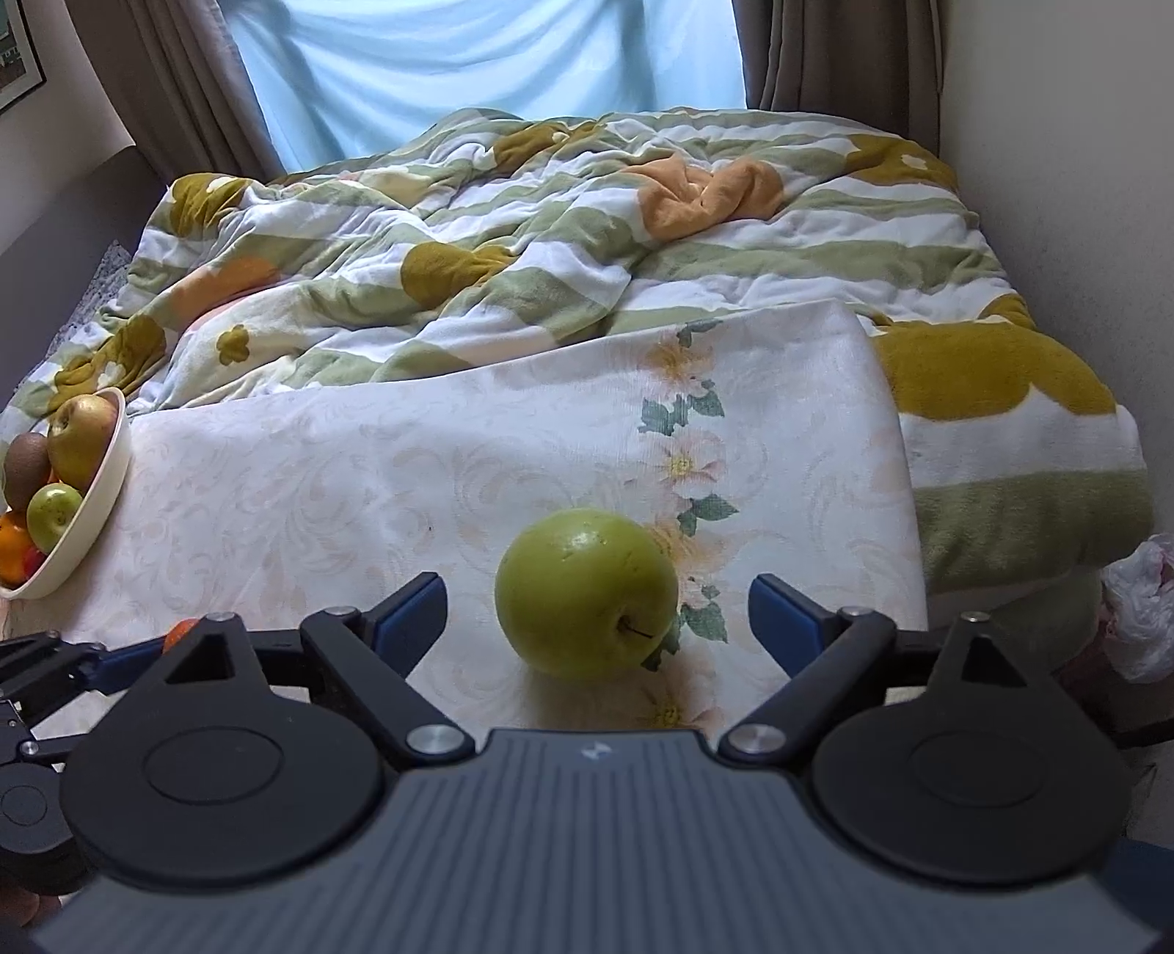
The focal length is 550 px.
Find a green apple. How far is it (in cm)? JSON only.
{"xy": [585, 594], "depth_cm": 14.2}
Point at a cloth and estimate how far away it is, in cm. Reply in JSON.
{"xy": [360, 488], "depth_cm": 23.9}
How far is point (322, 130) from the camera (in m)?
1.249
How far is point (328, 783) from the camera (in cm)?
4.5
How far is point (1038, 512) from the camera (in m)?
0.270
